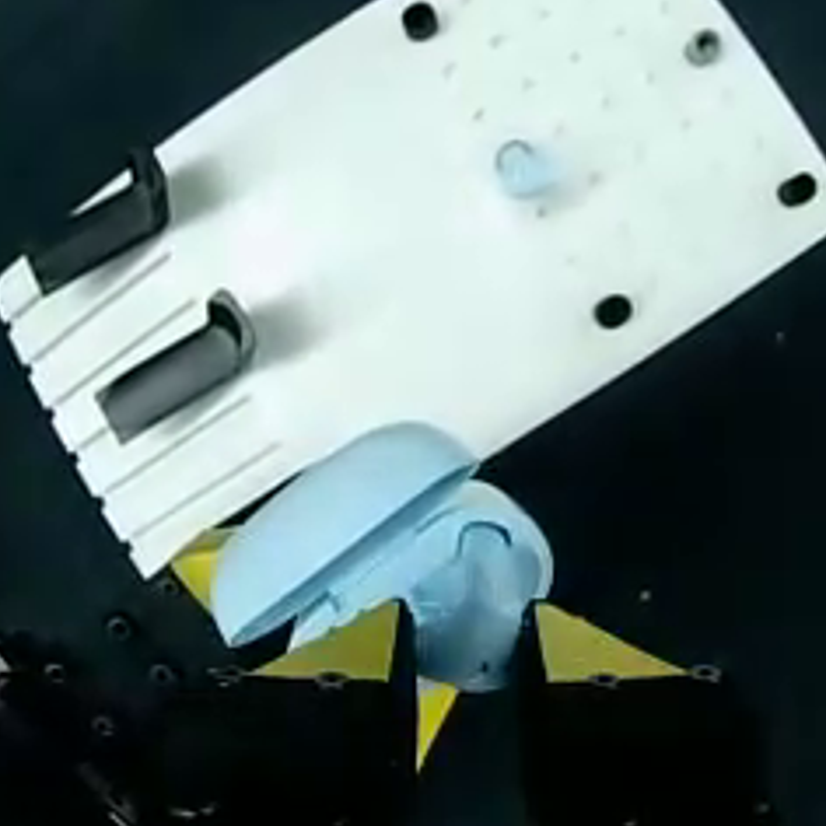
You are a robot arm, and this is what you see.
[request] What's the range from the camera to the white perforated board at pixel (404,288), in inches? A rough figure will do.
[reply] 10 inches
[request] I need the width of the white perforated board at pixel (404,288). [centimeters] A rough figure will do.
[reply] 16 centimeters
